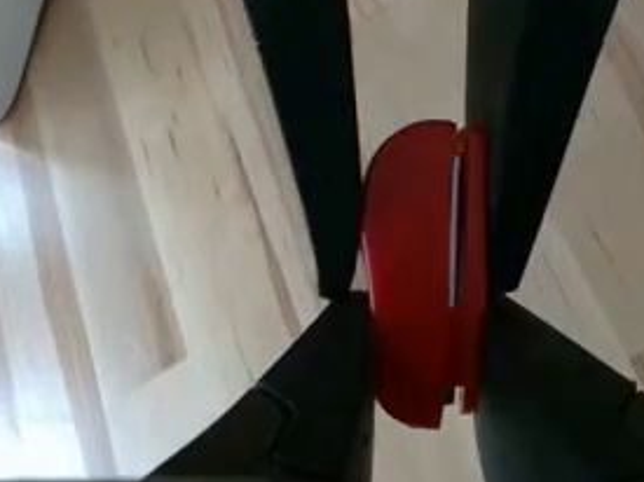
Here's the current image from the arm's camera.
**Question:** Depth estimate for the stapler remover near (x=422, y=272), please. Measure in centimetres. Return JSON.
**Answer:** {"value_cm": 9.5}

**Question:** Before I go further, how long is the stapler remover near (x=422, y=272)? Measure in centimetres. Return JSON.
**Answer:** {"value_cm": 4.0}

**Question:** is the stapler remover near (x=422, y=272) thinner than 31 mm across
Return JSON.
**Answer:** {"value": true}

